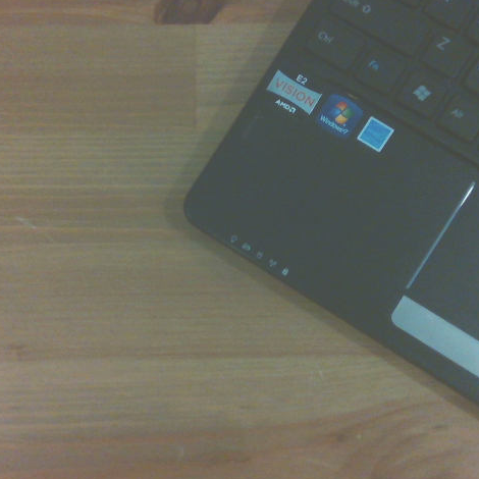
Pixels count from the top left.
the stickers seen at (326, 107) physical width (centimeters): 1.4
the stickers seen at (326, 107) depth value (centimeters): 23.7
